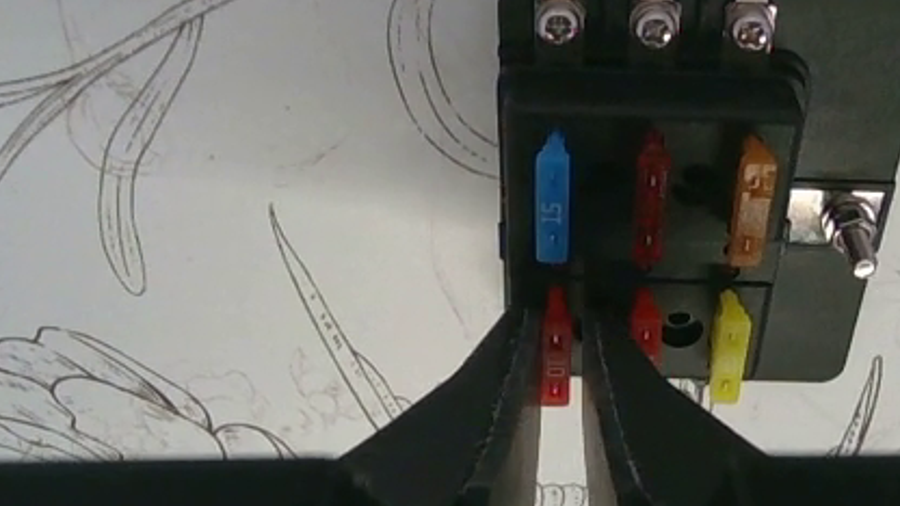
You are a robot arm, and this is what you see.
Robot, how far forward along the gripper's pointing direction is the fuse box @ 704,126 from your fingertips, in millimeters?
12 mm.
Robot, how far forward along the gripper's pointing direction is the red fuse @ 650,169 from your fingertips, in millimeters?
7 mm.
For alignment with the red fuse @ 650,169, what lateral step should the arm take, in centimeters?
Right by 1.9 cm.
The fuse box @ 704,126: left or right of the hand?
Right.
